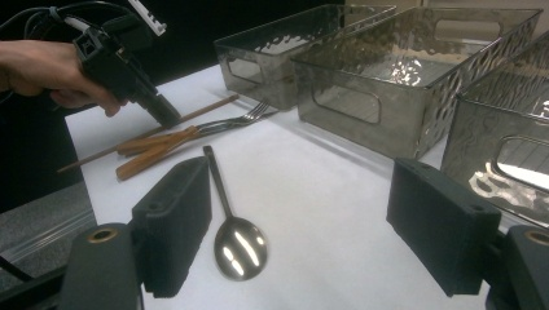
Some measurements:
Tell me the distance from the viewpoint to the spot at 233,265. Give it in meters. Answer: Approx. 0.199 meters.
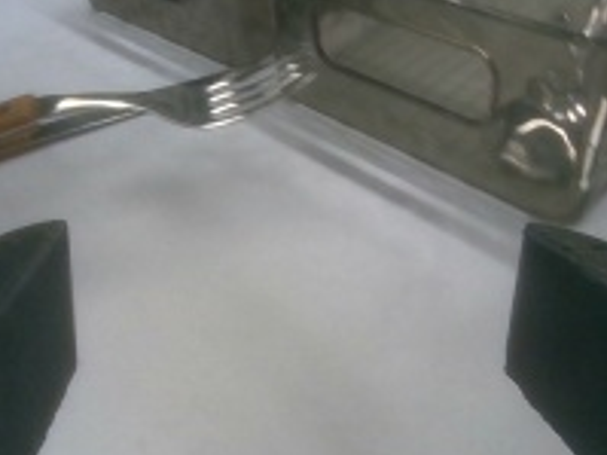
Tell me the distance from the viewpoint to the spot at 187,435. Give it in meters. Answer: Approx. 0.203 meters.
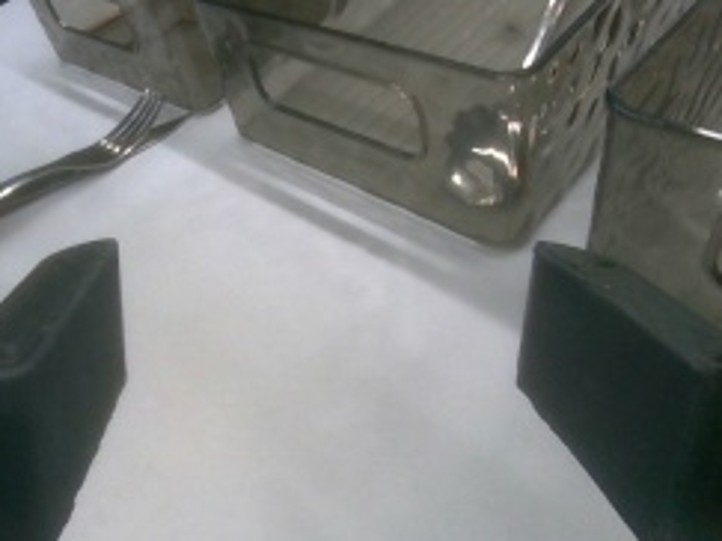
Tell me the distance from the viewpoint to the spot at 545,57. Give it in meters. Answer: Approx. 0.190 meters.
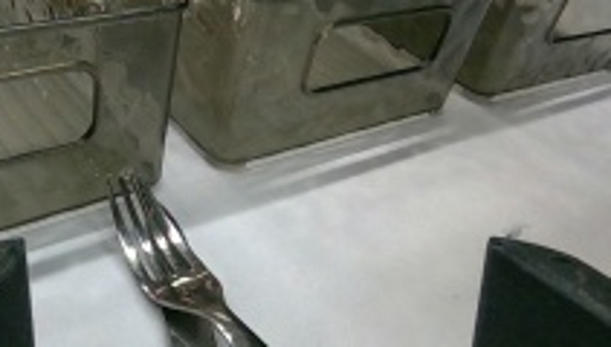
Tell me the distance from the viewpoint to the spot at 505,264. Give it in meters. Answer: Approx. 0.094 meters.
